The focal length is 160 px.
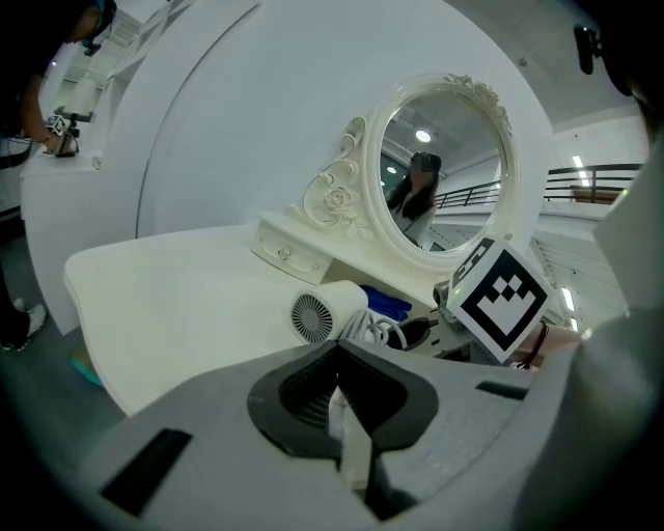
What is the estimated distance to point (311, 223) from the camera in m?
0.406

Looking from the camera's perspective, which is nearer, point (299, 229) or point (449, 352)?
point (449, 352)

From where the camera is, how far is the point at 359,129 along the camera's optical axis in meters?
0.327

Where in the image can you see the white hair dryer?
[326,310]

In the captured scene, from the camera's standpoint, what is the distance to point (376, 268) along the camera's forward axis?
0.356 meters

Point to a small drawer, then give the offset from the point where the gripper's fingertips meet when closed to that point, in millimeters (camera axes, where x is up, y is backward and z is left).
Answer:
(285, 249), offset (84, -194, 102)

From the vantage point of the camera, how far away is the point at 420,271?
0.415 m

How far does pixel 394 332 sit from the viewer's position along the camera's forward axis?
0.590ft

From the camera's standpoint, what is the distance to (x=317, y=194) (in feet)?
1.254

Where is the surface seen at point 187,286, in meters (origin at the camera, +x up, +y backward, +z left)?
(-0.029, -0.162, 0.192)

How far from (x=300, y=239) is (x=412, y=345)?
0.244m

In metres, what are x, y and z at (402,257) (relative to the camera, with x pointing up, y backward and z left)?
(0.019, -0.408, -0.189)

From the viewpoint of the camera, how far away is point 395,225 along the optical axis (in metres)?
0.396

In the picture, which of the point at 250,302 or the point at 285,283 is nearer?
the point at 250,302

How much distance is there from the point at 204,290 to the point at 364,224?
369mm

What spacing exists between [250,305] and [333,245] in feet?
0.727

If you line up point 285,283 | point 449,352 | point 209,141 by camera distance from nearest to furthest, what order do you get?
point 449,352, point 285,283, point 209,141

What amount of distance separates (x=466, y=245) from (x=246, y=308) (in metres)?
0.600

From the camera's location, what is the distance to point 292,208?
1.314 feet
